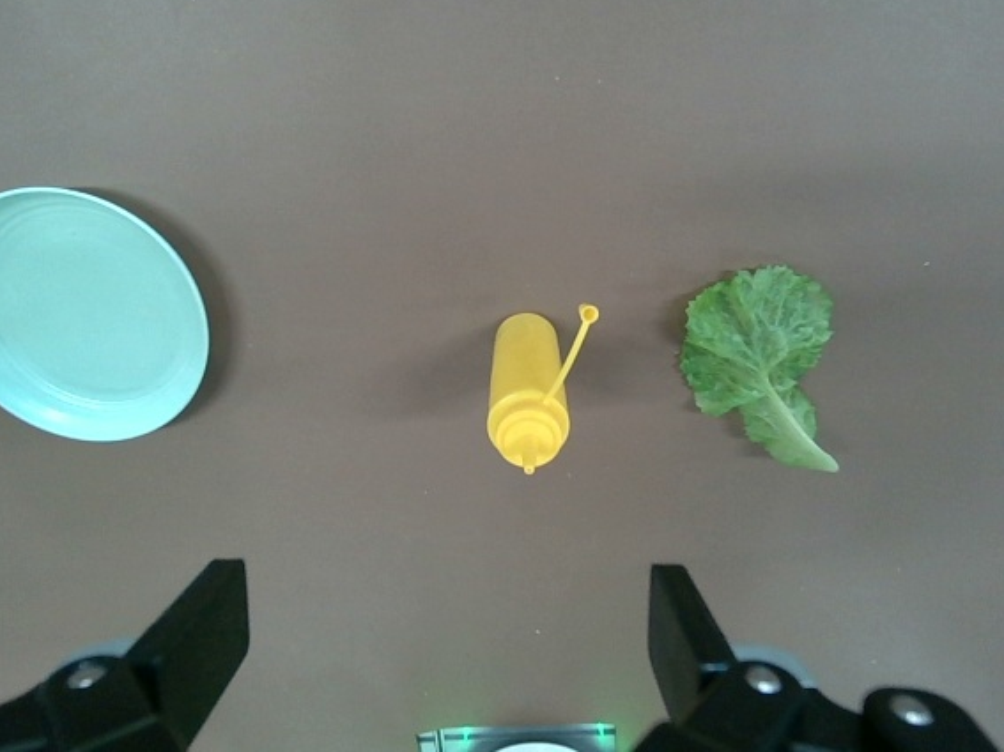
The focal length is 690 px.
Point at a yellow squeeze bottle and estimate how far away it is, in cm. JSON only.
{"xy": [528, 420], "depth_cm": 38.2}
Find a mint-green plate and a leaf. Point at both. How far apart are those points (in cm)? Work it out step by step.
Mint-green plate: at (73, 317), depth ~ 51.8 cm
Leaf: at (756, 331), depth ~ 49.6 cm
Offset in the image plane ~ 51.2 cm
Depth offset = 51.8 - 49.6 = 2.2 cm
Straight-line distance = sqrt(offset in the image plane**2 + depth offset**2) = sqrt(51.2**2 + 2.2**2) = 51.2 cm
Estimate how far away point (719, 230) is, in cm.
49.3
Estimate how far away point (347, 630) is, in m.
0.632
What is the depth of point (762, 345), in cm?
49.9
